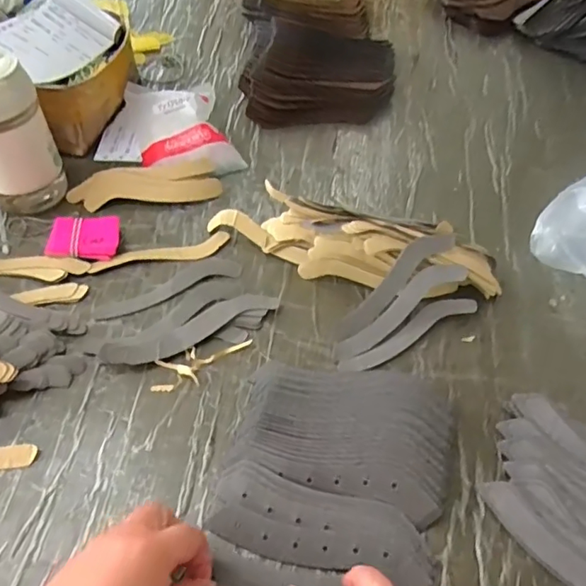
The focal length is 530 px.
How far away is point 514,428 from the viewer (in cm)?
43.4

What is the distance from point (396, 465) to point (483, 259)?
236 millimetres

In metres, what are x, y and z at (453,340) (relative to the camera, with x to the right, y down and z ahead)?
(0.151, 0.045, 0.502)

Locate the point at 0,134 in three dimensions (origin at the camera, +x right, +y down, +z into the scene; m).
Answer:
(-0.284, -0.154, 0.518)

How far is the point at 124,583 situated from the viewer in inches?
11.73

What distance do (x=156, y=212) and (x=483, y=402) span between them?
0.39 metres

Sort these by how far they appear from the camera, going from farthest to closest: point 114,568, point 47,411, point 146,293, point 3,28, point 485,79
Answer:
point 485,79
point 3,28
point 146,293
point 47,411
point 114,568

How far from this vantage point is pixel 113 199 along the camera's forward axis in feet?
1.98

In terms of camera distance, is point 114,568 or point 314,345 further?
point 314,345

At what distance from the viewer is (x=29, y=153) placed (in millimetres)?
546

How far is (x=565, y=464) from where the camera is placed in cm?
41.7

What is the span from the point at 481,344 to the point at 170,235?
0.34m

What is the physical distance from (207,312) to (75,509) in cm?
19.9

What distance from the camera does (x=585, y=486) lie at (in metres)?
0.41

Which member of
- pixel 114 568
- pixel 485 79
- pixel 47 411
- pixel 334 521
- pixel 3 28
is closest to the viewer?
pixel 114 568

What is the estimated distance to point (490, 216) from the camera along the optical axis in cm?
60.6

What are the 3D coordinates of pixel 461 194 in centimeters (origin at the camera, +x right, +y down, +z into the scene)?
(19.8, -11.5, 62.8)

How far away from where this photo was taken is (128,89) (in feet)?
2.27

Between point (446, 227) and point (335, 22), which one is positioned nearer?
point (446, 227)

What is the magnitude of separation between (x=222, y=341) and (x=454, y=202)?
32.0 cm

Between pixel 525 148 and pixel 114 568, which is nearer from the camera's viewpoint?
pixel 114 568

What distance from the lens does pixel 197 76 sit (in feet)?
2.53

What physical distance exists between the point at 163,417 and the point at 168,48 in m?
0.59
